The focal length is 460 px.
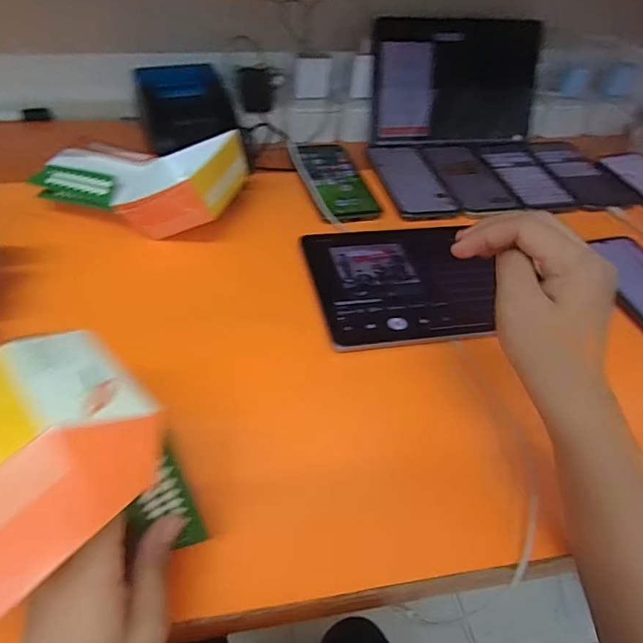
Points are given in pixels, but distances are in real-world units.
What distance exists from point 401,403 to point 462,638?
862 mm

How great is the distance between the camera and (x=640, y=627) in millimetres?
268

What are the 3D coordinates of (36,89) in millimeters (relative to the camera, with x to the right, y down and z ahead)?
(-408, -330, 653)

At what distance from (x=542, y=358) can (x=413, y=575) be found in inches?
6.65

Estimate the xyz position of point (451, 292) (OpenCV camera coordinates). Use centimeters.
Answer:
(12.8, -2.8, 47.2)

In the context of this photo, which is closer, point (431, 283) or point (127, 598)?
point (127, 598)

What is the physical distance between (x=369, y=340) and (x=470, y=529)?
0.18m

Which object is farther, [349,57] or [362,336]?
[349,57]

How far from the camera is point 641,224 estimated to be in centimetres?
63.2

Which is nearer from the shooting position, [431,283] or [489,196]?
[431,283]

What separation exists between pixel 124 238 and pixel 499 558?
1.521 ft

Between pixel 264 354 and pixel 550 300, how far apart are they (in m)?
0.26

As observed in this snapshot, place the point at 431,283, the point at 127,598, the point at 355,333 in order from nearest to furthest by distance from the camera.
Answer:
the point at 127,598, the point at 355,333, the point at 431,283

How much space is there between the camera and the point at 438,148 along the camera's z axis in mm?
678

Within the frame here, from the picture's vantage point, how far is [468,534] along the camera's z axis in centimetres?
32.8

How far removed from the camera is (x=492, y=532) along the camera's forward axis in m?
0.32

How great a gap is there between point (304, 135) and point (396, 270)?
306 millimetres

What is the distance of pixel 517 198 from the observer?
2.028 ft

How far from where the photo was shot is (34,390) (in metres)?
0.21

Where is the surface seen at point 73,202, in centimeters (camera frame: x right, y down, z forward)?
(-27.1, -12.9, 49.3)

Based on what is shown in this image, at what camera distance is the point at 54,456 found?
7.18 inches

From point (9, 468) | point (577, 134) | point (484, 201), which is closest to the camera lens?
point (9, 468)

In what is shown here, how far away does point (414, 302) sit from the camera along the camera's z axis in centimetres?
46.3
